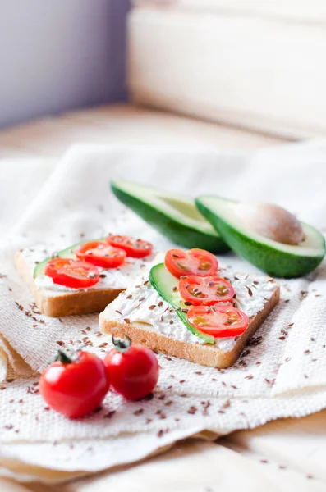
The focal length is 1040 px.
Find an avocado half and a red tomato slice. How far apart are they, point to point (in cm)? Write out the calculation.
Avocado half: pixel (170, 216), depth ≈ 74.2 cm
Red tomato slice: pixel (218, 320), depth ≈ 61.3 cm
Gap in the image plane ≈ 7.1 cm
Depth gap = 74.2 - 61.3 = 12.9 cm
Distance = √(gap in the image plane² + depth gap²) = √(7.1² + 12.9²) = 14.7 cm
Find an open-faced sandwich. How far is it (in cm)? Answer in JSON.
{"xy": [193, 308], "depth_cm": 61.5}
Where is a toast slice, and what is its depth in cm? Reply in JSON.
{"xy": [180, 341], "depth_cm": 61.0}
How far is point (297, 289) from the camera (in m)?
0.69
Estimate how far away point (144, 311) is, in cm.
62.9
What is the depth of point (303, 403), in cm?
57.2
